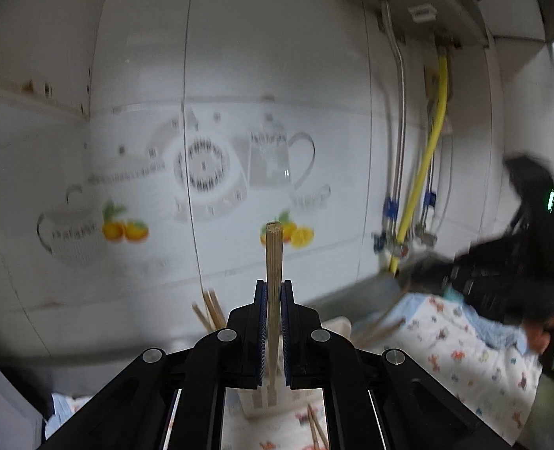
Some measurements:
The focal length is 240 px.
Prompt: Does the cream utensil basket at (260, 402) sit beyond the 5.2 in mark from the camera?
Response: Yes

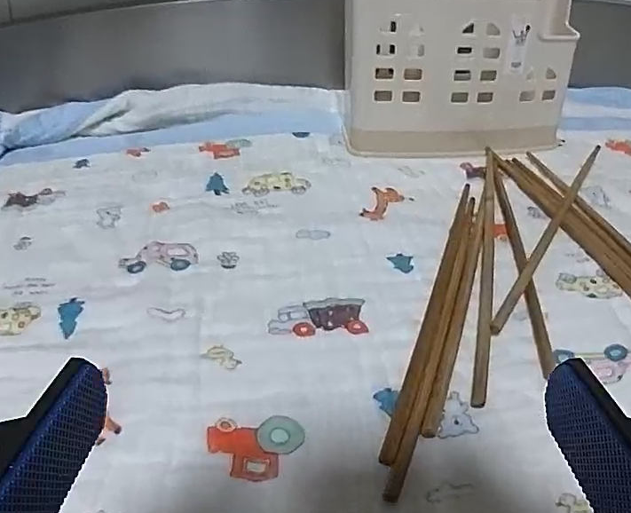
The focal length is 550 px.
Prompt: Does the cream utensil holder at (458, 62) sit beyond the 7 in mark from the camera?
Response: Yes

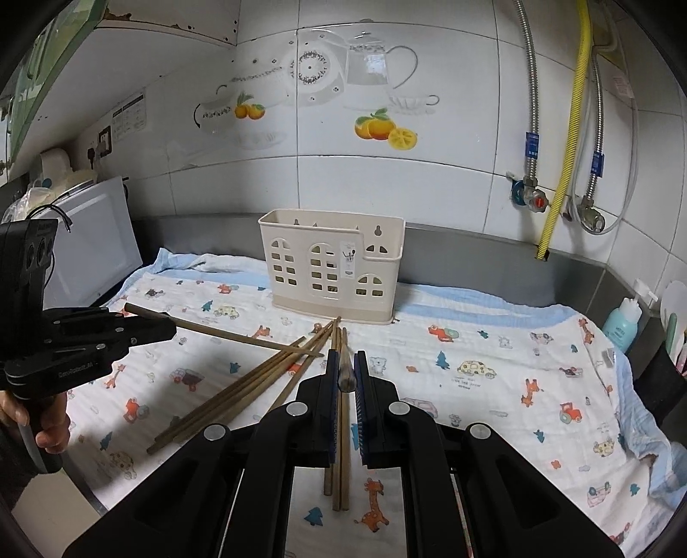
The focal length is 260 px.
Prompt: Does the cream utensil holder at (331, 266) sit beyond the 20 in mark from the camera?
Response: No

